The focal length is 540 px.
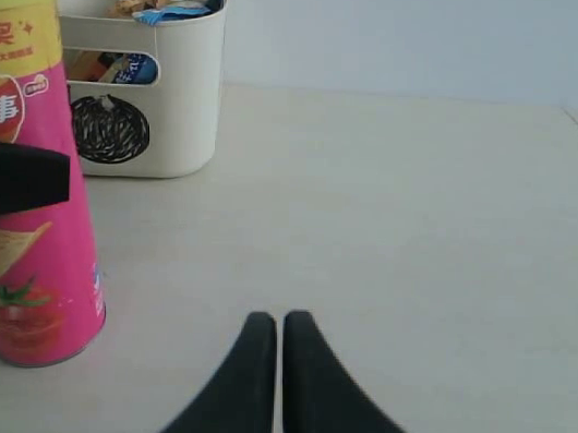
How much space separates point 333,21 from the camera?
608 millimetres

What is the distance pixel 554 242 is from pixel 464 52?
0.276 metres

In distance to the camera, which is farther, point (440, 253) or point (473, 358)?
point (440, 253)

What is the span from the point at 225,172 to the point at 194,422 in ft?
1.404

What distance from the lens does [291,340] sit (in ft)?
0.336

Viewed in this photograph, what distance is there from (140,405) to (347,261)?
18.1cm

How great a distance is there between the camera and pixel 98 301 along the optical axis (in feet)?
1.065

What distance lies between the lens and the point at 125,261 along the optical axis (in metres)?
0.391

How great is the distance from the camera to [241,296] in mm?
372

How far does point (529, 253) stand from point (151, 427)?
12.33 inches

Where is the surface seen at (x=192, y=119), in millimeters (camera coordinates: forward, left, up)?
(446, 80, 81)

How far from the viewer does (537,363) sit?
346 mm

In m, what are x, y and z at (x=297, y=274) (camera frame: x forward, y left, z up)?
(0.394, -0.006, -0.042)

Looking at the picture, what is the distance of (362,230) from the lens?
441mm

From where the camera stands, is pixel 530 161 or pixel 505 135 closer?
pixel 530 161

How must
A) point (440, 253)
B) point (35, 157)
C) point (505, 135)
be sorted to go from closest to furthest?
1. point (35, 157)
2. point (440, 253)
3. point (505, 135)

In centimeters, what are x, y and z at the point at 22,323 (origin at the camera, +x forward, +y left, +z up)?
(28.8, 14.1, -5.7)

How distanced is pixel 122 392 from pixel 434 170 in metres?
0.352

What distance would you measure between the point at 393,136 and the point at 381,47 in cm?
12.2

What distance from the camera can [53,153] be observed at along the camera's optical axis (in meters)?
0.239

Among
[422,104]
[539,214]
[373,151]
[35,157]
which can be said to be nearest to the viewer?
[35,157]

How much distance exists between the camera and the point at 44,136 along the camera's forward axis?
24.2 cm

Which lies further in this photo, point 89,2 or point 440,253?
point 89,2
